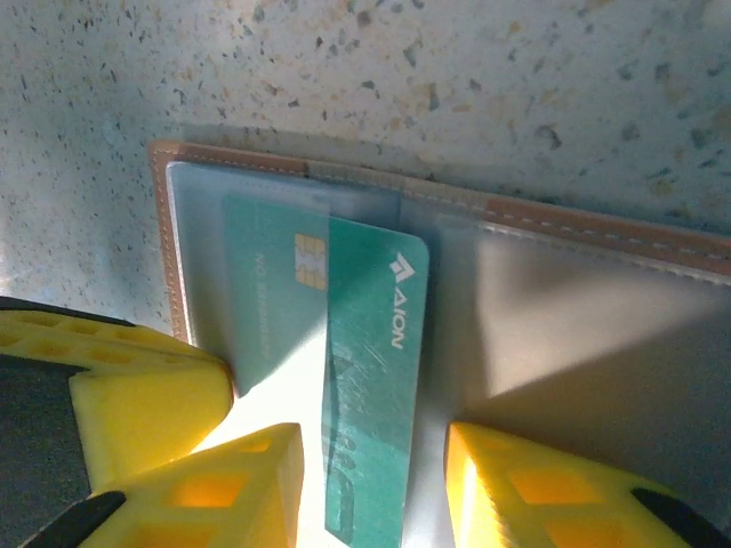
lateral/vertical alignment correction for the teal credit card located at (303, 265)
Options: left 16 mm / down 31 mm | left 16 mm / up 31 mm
left 16 mm / up 31 mm
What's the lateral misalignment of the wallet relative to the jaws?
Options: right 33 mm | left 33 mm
right 33 mm
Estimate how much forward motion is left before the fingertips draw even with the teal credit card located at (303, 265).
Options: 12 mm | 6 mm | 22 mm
22 mm
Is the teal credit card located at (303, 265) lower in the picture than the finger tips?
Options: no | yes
no
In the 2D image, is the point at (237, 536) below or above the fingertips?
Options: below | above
below
